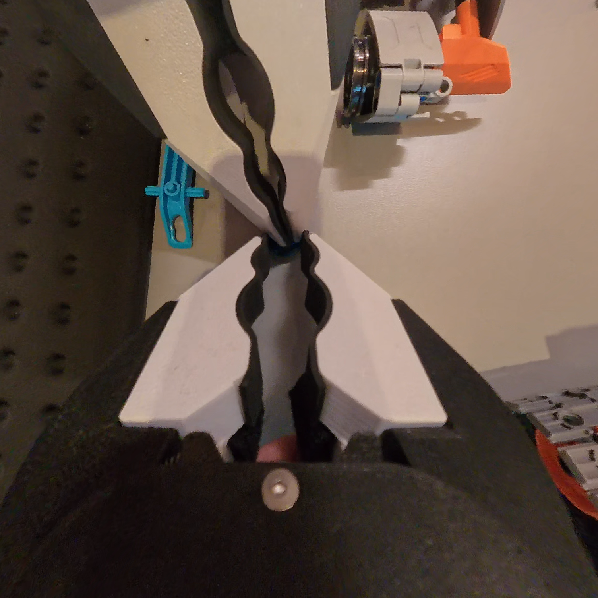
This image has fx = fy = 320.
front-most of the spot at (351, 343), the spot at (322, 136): the spot at (351, 343)
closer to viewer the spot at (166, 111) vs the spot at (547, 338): the spot at (166, 111)
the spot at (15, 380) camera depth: 138 millimeters
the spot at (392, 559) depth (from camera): 47 millimeters
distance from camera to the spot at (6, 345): 138 millimeters
